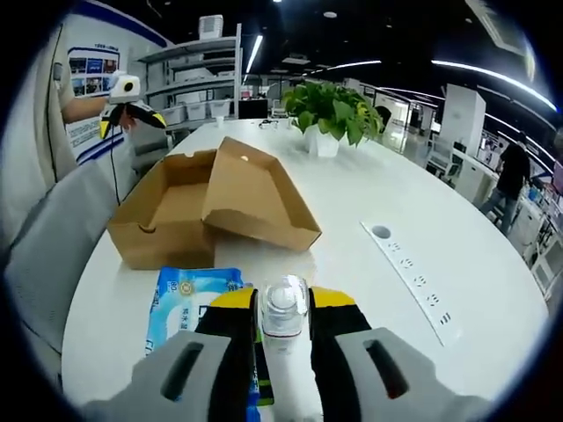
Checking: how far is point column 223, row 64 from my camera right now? Around 2758 mm.
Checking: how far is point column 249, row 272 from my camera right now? Around 245 mm.
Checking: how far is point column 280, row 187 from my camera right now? Around 407 mm.
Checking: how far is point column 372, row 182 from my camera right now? Around 515 mm.
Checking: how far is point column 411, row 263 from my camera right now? Around 254 mm.
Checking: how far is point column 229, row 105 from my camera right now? Around 2079 mm.
